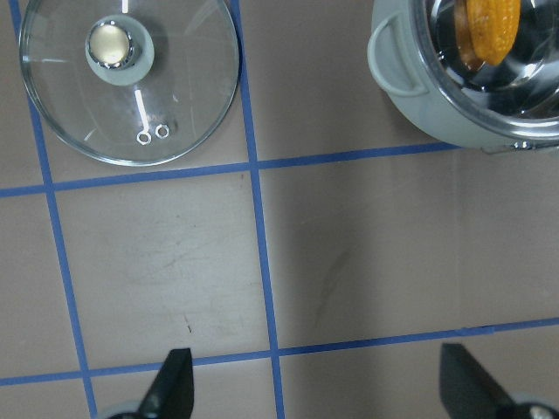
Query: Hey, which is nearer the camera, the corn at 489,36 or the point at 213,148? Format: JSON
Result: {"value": "corn at 489,36"}
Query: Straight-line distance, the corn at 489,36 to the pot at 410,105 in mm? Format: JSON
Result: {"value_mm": 100}
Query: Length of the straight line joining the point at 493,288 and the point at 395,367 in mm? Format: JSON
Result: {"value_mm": 159}
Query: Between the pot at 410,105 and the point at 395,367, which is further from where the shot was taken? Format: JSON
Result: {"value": "point at 395,367"}
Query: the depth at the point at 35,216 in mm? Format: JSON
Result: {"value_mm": 472}
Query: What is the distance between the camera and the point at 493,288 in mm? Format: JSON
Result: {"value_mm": 504}
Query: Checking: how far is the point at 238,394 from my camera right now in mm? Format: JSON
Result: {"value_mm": 517}
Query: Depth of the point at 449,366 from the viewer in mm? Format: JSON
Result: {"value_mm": 137}
